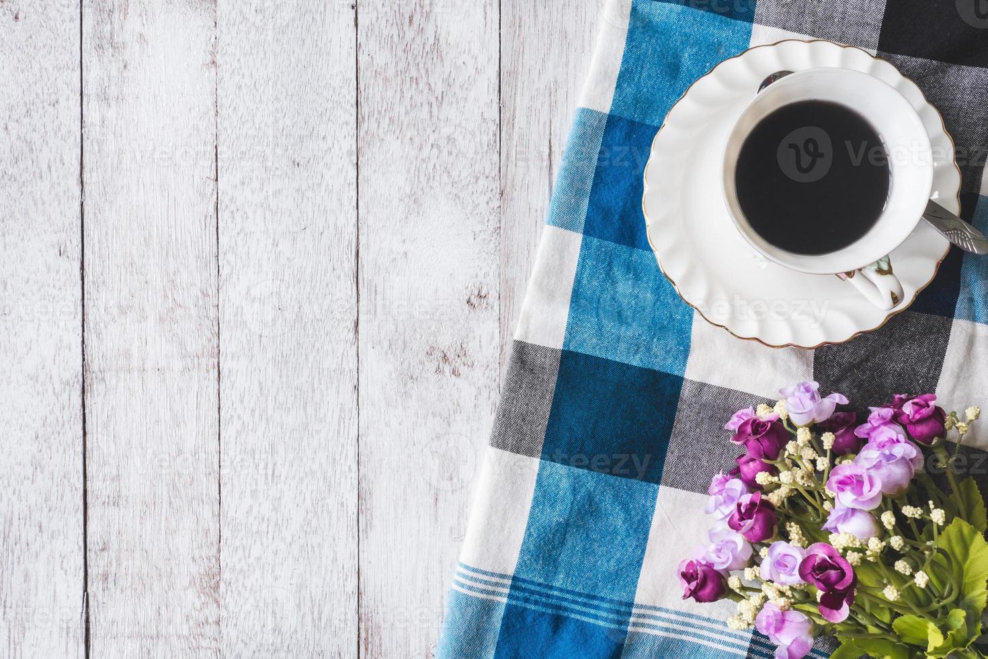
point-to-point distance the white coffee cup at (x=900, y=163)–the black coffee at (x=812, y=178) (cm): 3.9
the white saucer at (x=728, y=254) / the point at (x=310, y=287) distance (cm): 22.6
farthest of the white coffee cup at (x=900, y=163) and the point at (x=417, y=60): point at (x=417, y=60)
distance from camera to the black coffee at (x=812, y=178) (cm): 45.0
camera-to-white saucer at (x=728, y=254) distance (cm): 47.0
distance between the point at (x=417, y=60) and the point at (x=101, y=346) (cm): 23.5
